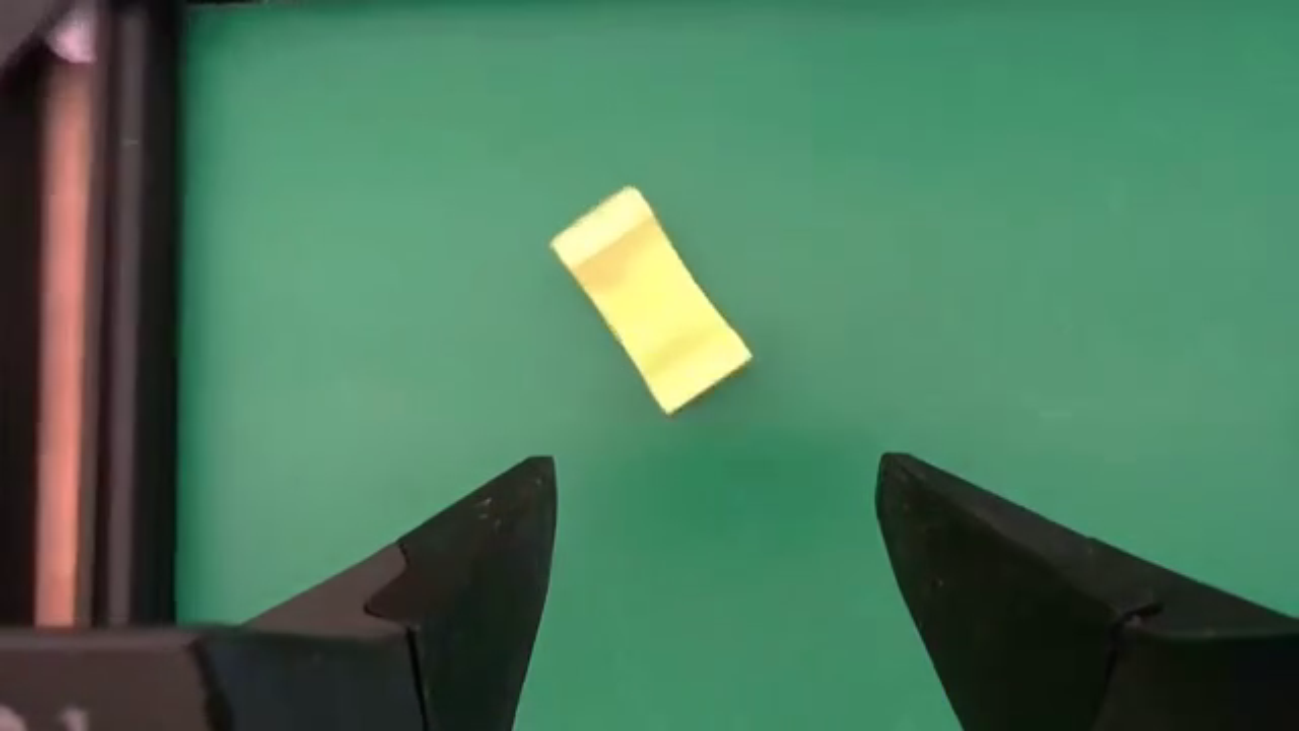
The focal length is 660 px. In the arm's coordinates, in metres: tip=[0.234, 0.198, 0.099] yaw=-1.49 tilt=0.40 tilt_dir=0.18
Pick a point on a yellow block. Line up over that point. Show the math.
Yellow block: pixel (650, 303)
Going straight down, the gripper lands at: (701, 447)
Offset right in the image: about -0.016 m
Offset up in the image: about 0.043 m
Image right, in the arm's axes = (cos(yaw), sin(yaw)) = (cos(-1.49), sin(-1.49)) = (0.081, -0.997)
Image up, in the arm's axes = (-sin(yaw), cos(yaw)) = (0.997, 0.081)
Move = offset right * image right + offset up * image up = -0.016 * (0.081, -0.997) + 0.043 * (0.997, 0.081) = (0.042, 0.019) m
Goal = tip + move = (0.234, 0.198) + (0.042, 0.019) = (0.276, 0.217) m
Length of the move = sqrt(0.042^2 + 0.019^2) = 0.046 m
Lined up to begin with (within 0.02 m)? 0.046 >= 0.02, so no
